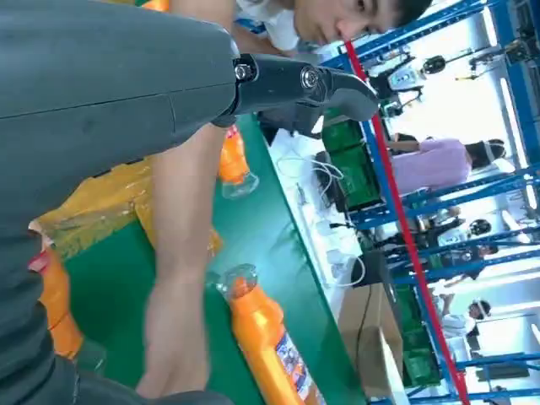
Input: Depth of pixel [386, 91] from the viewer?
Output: 321 centimetres
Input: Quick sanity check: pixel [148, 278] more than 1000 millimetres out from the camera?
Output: No
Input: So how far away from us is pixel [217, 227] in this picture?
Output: 58 centimetres
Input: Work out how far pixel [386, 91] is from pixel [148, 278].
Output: 322 centimetres
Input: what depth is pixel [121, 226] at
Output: 42 centimetres
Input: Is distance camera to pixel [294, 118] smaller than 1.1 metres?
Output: Yes
